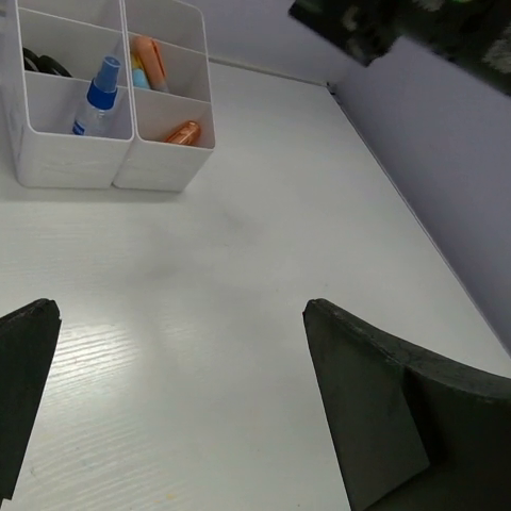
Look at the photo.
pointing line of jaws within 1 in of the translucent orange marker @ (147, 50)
No.

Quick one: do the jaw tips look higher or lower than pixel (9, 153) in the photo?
In the photo, the jaw tips appear lower than pixel (9, 153).

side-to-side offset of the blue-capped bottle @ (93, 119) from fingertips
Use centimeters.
8 cm left or so.

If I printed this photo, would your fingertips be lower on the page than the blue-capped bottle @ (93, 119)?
Yes.

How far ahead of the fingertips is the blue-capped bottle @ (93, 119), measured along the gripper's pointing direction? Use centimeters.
Close to 23 cm.

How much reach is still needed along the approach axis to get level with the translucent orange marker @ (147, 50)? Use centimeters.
31 cm along the approach axis.

